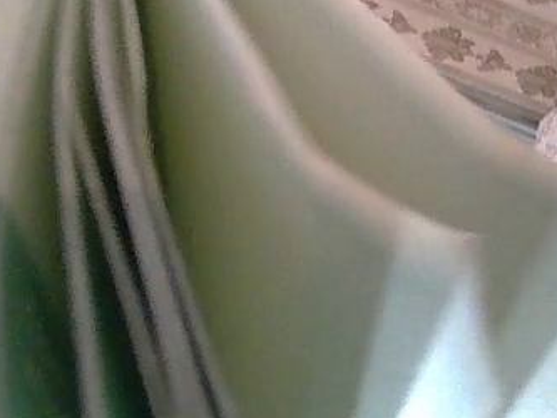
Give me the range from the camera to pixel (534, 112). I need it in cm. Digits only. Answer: 90.8
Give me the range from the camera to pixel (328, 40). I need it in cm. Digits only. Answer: 7.0
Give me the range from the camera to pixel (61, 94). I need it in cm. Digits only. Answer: 6.9
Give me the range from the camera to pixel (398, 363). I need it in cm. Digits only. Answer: 5.8
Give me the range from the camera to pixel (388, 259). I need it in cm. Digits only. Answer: 5.7
